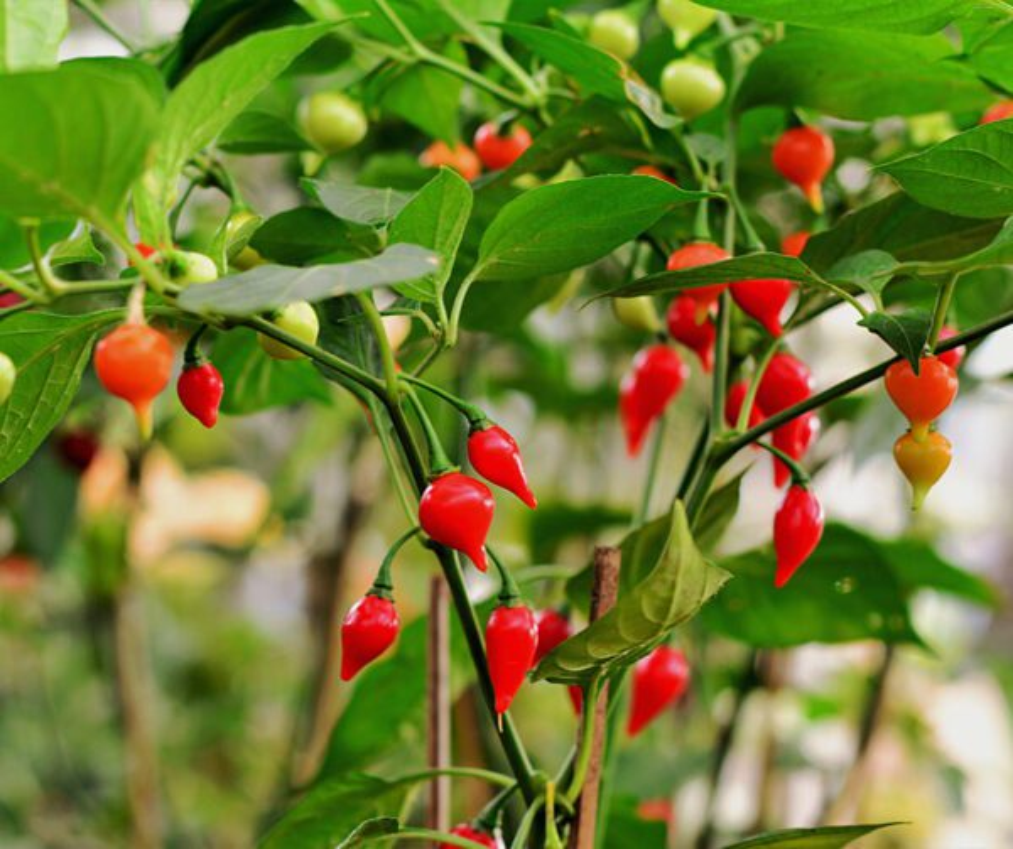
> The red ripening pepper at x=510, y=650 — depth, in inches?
~17.1 inches.
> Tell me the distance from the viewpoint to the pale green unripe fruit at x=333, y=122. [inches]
~20.7 inches.
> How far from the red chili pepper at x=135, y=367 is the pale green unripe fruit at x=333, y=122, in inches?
~6.7 inches.
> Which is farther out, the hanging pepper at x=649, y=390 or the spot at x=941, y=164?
The hanging pepper at x=649, y=390.
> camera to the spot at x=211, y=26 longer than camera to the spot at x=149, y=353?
Yep.
